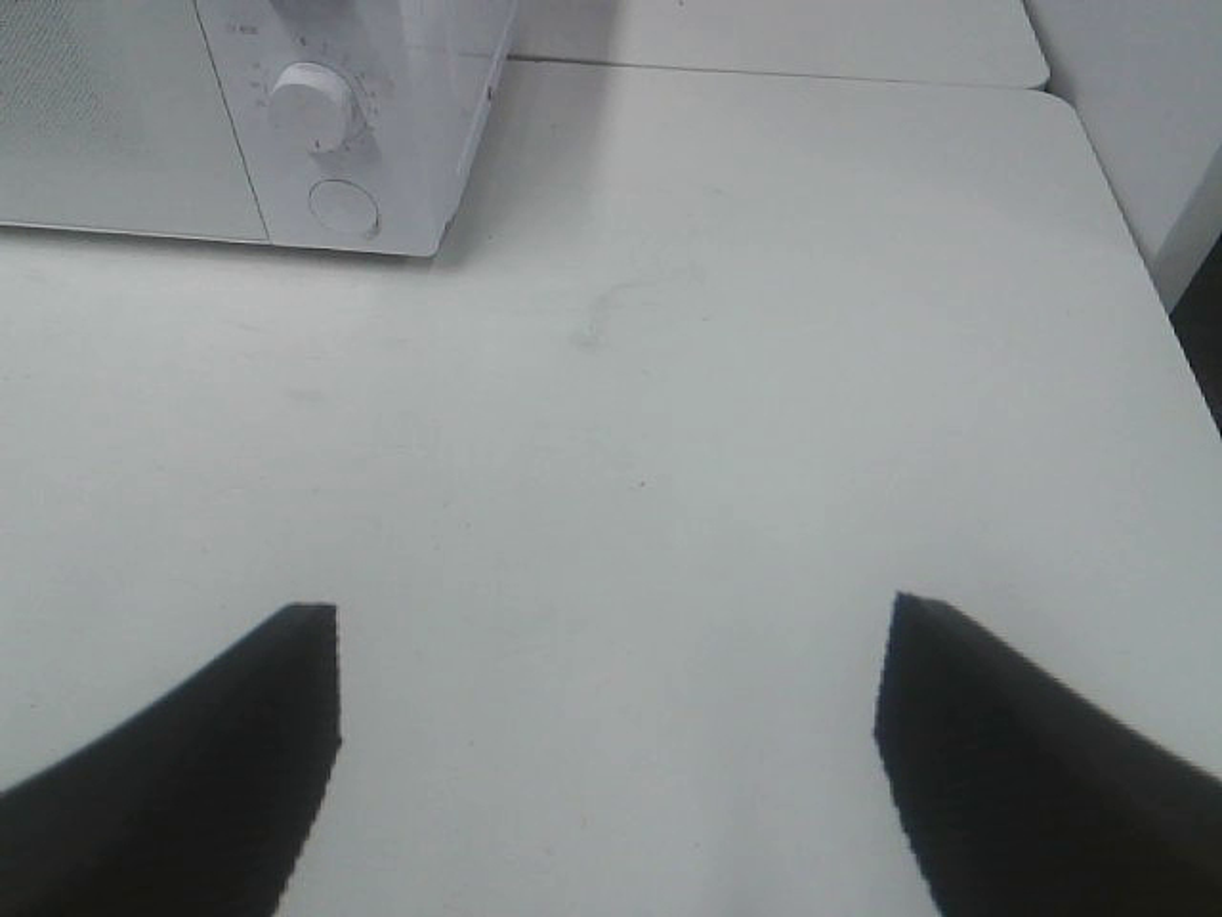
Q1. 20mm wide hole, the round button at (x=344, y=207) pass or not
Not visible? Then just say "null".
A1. No

